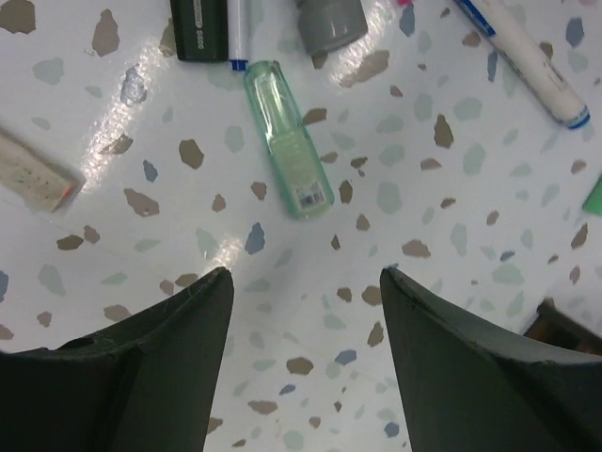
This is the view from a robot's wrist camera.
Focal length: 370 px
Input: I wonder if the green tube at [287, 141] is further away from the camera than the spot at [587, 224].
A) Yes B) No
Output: B
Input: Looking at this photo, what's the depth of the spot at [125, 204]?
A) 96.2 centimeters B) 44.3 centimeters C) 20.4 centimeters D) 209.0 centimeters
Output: C
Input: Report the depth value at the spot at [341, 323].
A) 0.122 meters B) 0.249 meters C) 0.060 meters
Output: B
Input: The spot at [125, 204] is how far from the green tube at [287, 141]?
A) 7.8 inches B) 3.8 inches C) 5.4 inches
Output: B
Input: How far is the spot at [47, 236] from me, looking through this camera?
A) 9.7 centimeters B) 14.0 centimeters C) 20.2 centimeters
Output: C
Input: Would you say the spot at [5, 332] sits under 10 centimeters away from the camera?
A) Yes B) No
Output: B
